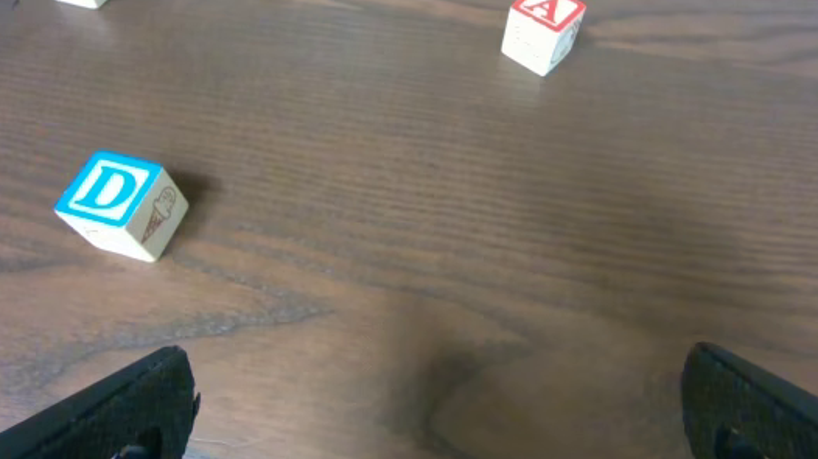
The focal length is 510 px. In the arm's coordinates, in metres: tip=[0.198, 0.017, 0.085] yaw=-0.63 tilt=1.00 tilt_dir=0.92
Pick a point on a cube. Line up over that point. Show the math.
Cube: at (120, 204)
Going straight down, the gripper lands at: (419, 452)
Error right in the picture: about -0.115 m
Error up in the picture: about 0.078 m
Picture right, in the arm's axes = (cos(yaw), sin(yaw)) = (cos(-0.63), sin(-0.63)) = (0.808, -0.589)
Picture up, in the arm's axes = (-sin(yaw), cos(yaw)) = (0.589, 0.808)
Move = error right * picture right + error up * picture up = -0.115 * (0.808, -0.589) + 0.078 * (0.589, 0.808) = (-0.047, 0.131) m
Target = tip + move = (0.198, 0.017) + (-0.047, 0.131) = (0.151, 0.148) m
Distance to move = sqrt((-0.047)^2 + 0.131^2) = 0.139 m
Lined up already (within 0.02 m)? 0.139 >= 0.02, so no
